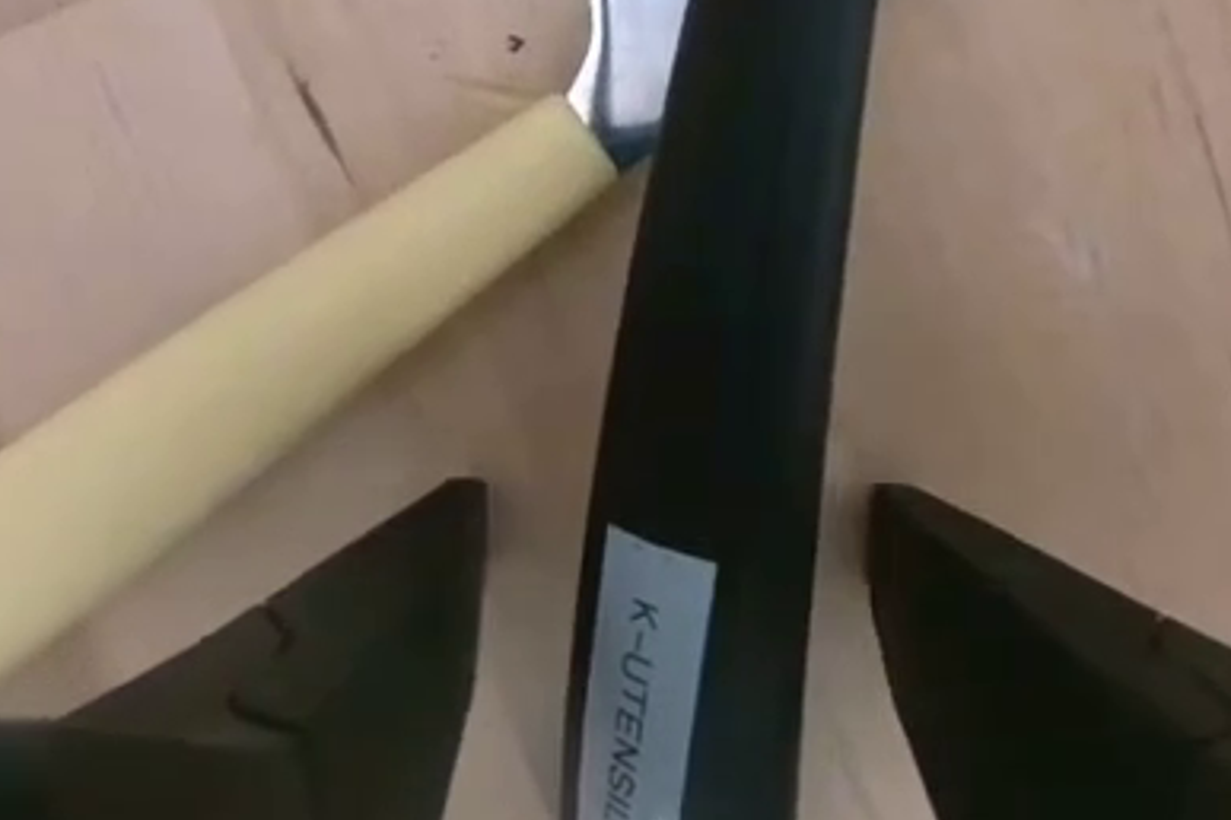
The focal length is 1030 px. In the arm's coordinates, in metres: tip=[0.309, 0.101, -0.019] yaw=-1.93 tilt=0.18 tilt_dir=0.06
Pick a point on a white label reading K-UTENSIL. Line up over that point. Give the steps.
White label reading K-UTENSIL: at (653, 611)
Where the gripper would land: (696, 523)
Gap right in the image ≈ -0.004 m
Gap up in the image ≈ 0.005 m (measured parallel to the ground, though from here the point appears below the landing spot)
Image right, in the arm's axes = (cos(yaw), sin(yaw)) = (cos(-1.93), sin(-1.93)) = (-0.352, -0.936)
Image up, in the arm's axes = (-sin(yaw), cos(yaw)) = (0.936, -0.352)
Move = gap right * image right + gap up * image up = -0.004 * (-0.352, -0.936) + 0.005 * (0.936, -0.352) = (0.006, 0.002) m
New position = tip + move = (0.309, 0.101) + (0.006, 0.002) = (0.315, 0.103) m
Length of the move = sqrt(0.006^2 + 0.002^2) = 0.006 m
Already lined up (within 0.02 m)? 0.006 < 0.02, so yes
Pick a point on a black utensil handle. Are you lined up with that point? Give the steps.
Black utensil handle: at (704, 522)
Where the gripper would land: (696, 523)
Gap right in the image ≈ -0.001 m
Gap up in the image ≈ 0.011 m
Image right, in the arm's axes = (cos(yaw), sin(yaw)) = (cos(-1.93), sin(-1.93)) = (-0.352, -0.936)
Image up, in the arm's axes = (-sin(yaw), cos(yaw)) = (0.936, -0.352)
Move = gap right * image right + gap up * image up = -0.001 * (-0.352, -0.936) + 0.011 * (0.936, -0.352) = (0.011, -0.003) m
New position = tip + move = (0.309, 0.101) + (0.011, -0.003) = (0.320, 0.098) m
Length of the move = sqrt(0.011^2 + (-0.003)^2) = 0.011 m
Lined up (within 0.02 m)? 0.011 < 0.02, so yes
